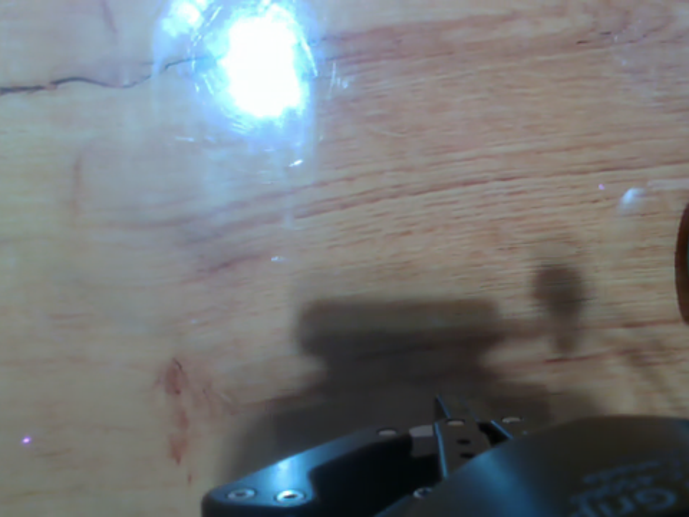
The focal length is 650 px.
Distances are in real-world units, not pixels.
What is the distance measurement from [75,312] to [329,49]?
0.17m

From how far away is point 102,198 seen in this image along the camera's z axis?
295 mm

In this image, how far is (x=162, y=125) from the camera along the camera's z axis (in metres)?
0.29

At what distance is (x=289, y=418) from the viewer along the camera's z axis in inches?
12.46

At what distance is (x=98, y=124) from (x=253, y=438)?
0.535ft

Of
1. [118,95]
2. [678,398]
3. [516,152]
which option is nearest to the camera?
[118,95]

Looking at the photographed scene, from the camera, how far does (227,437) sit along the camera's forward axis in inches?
12.39

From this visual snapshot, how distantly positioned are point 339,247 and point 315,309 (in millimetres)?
32

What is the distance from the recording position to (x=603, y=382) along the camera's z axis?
331mm

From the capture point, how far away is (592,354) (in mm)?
328

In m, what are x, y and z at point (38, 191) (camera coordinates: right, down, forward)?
(-0.137, -0.030, 0.292)

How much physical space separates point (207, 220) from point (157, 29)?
0.09 m

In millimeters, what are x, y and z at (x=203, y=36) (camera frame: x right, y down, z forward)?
(-63, -99, 291)

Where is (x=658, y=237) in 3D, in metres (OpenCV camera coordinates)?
(0.156, -0.010, 0.324)

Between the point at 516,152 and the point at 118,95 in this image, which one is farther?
the point at 516,152

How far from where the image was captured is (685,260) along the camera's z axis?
327 millimetres

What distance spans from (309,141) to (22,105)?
12.6 cm

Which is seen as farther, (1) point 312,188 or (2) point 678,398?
(2) point 678,398

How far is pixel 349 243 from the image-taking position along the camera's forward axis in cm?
30.9

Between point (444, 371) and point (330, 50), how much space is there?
16.2 centimetres

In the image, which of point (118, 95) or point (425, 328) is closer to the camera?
point (118, 95)

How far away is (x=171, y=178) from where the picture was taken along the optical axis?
0.975 feet

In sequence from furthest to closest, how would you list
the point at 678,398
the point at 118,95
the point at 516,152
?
1. the point at 678,398
2. the point at 516,152
3. the point at 118,95
